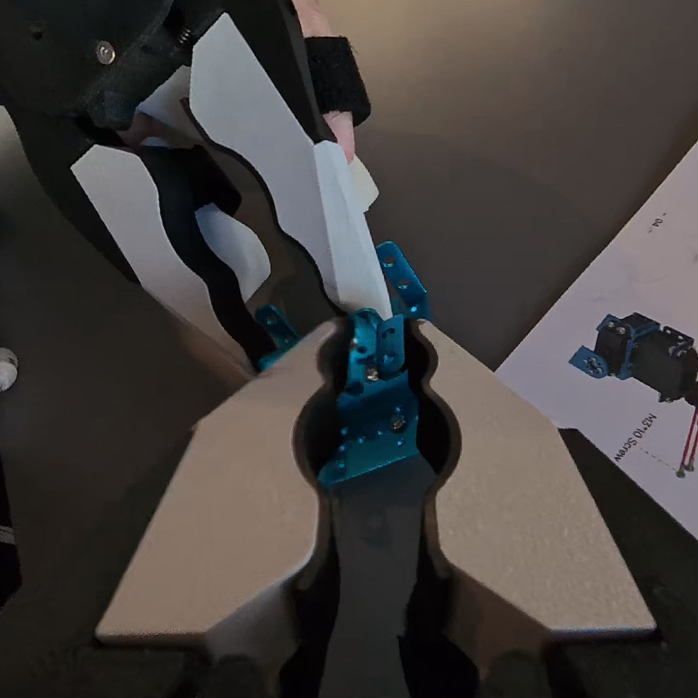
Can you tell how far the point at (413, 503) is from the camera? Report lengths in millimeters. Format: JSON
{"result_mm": 164}
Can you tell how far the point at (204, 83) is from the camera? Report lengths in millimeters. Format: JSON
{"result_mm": 156}
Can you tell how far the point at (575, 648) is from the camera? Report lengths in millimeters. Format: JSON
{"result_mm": 59}
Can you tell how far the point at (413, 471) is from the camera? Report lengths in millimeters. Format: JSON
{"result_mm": 169}
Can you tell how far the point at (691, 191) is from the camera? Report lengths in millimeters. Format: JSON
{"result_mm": 188}
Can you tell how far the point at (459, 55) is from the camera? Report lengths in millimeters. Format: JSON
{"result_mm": 275}
